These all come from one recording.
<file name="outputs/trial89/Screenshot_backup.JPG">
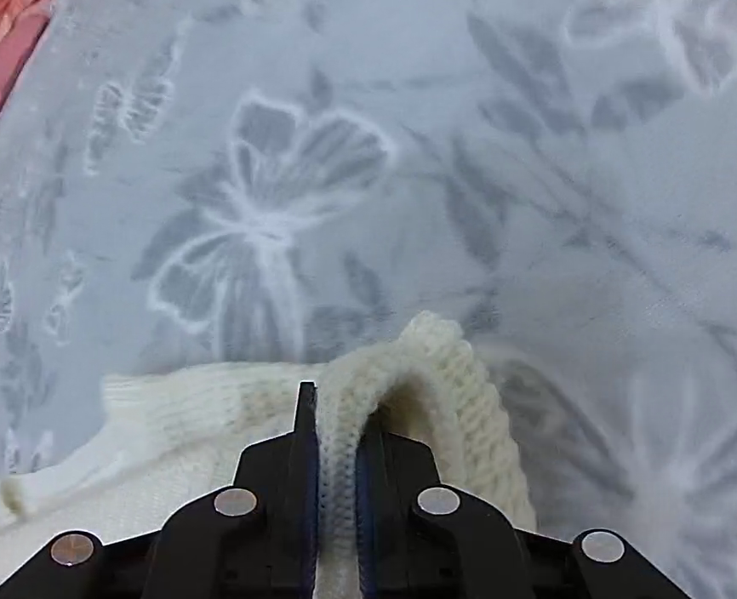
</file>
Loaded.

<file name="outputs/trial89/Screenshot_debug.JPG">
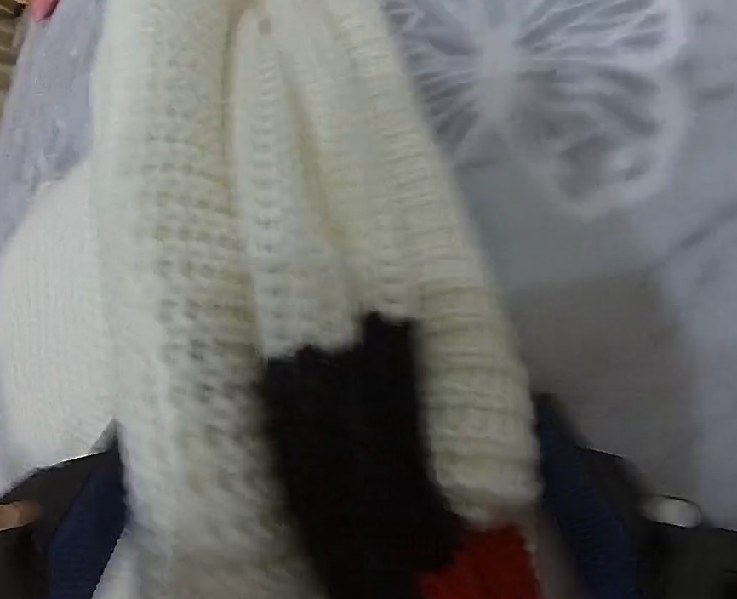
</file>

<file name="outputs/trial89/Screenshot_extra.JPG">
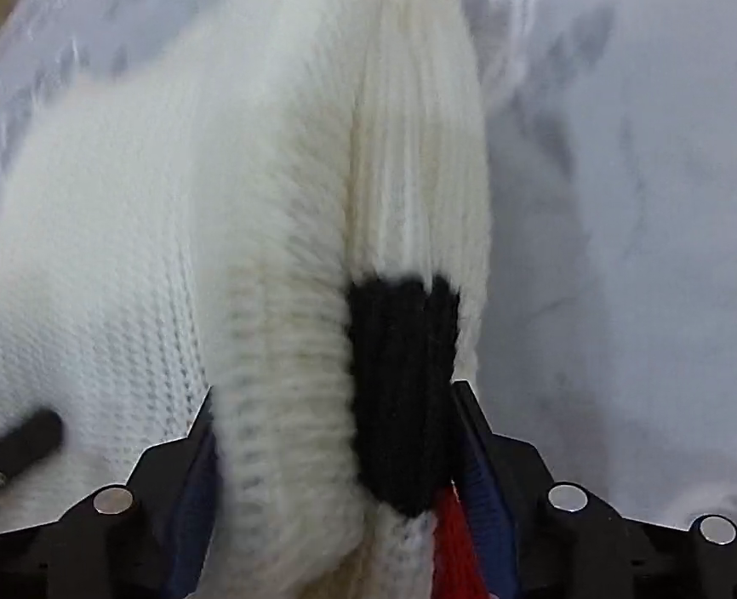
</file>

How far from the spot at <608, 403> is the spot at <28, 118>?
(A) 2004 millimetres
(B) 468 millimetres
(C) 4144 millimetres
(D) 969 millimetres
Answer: (B)
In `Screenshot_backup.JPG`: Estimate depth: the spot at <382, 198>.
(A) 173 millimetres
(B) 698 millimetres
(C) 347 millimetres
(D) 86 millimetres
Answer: (A)
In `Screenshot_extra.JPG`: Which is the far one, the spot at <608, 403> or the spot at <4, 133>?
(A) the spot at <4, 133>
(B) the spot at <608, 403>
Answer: (A)
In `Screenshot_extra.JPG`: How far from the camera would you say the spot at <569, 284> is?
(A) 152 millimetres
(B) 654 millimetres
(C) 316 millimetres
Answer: (A)
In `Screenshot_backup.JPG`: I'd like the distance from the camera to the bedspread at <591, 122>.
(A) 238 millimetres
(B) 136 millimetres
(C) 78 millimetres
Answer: (B)
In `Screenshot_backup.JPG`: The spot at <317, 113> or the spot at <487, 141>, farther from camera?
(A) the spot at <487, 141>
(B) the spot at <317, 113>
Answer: (B)
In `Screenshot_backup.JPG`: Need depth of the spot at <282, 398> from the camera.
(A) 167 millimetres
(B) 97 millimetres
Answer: (A)
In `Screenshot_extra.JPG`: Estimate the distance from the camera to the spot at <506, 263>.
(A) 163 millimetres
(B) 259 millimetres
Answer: (A)
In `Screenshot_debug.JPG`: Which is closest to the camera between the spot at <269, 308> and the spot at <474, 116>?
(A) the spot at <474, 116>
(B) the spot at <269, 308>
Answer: (B)
